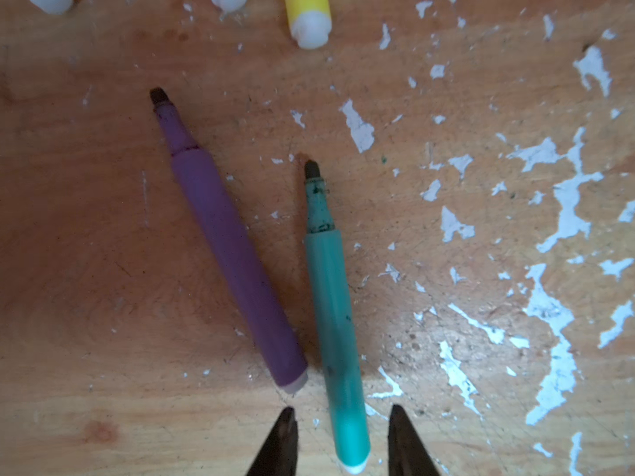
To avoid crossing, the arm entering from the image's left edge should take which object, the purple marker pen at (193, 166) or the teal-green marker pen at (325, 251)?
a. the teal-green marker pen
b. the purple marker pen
b
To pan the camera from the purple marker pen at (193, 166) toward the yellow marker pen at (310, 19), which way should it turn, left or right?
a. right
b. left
a
